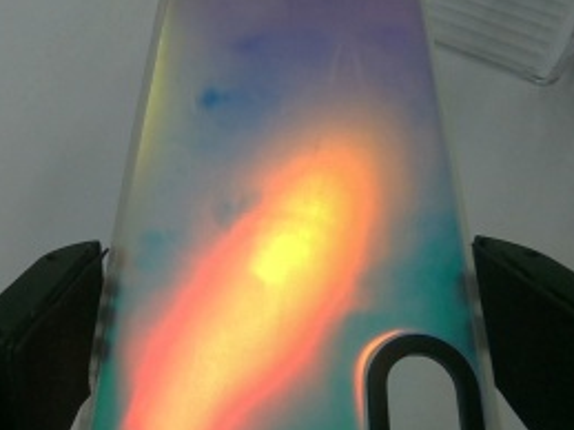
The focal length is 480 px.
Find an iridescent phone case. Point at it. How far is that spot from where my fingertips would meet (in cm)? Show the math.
Where the fingertips would meet: pixel (276, 271), depth ≈ 11.4 cm
Iridescent phone case: pixel (284, 273), depth ≈ 8.4 cm
Forward = object depth - fingertip depth = 8.4 - 11.4 = -3.0 cm
Right of the fingertips ≈ -0.1 cm
Down from the fingertips ≈ -0.1 cm
Total distance = sqrt(forward^2 + right^2 + down^2) = sqrt((-3.0)^2 + (-0.1)^2 + (-0.1)^2) = 3.0 cm
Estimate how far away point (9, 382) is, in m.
0.064
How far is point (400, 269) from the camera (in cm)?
8.3
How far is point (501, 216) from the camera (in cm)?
23.1
